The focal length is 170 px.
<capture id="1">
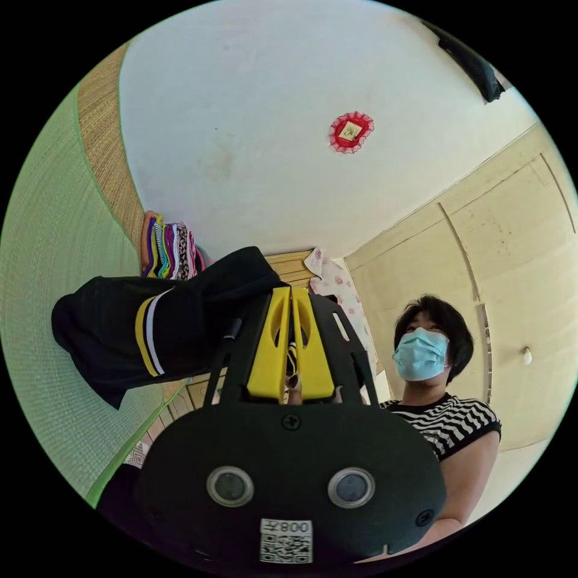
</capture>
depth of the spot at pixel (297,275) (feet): 5.9
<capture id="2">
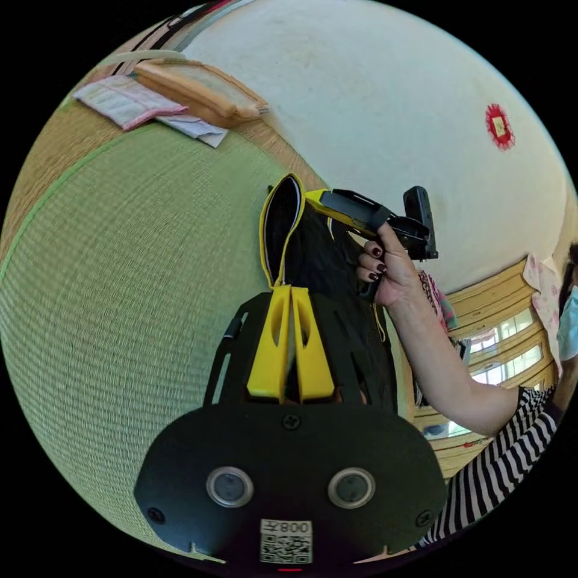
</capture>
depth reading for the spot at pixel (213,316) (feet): 0.4
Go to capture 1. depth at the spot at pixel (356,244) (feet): 7.7
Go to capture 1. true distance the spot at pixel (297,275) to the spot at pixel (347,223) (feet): 2.5
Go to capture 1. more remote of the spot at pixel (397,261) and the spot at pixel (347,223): spot at pixel (397,261)
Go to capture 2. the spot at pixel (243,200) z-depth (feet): 0.7
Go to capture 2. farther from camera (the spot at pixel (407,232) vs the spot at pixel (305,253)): spot at pixel (305,253)
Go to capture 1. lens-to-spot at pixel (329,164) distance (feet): 2.6
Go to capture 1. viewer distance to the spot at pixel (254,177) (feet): 2.5
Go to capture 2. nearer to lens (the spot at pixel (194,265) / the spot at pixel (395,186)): spot at pixel (194,265)
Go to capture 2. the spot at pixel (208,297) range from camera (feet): 0.4
